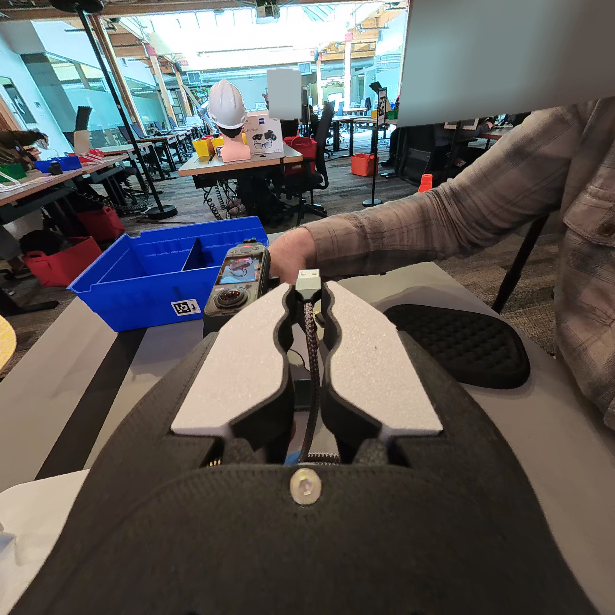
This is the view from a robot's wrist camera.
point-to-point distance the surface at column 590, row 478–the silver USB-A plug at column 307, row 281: 32.0 centimeters.
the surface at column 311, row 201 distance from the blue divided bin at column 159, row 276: 307.8 centimeters.
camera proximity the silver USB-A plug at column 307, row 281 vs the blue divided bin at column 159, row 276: The silver USB-A plug.
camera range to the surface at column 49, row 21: 465.4 centimeters.
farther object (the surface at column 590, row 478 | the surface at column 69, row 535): The surface at column 590, row 478.
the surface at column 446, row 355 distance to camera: 32.9 centimeters.
